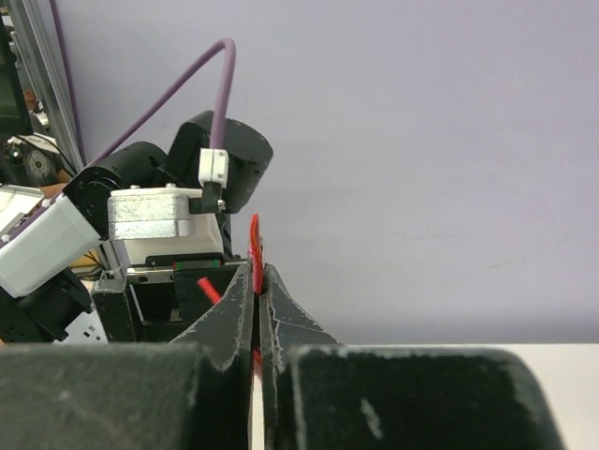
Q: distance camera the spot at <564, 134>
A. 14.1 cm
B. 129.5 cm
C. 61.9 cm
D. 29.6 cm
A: C. 61.9 cm
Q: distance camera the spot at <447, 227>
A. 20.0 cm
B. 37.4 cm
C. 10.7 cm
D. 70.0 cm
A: D. 70.0 cm
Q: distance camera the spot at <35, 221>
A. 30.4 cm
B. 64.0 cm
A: A. 30.4 cm
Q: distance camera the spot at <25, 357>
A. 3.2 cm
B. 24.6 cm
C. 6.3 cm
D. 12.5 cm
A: A. 3.2 cm
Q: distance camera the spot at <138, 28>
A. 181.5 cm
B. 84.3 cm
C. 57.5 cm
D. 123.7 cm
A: C. 57.5 cm
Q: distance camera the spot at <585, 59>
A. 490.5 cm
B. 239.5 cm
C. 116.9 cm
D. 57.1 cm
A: D. 57.1 cm
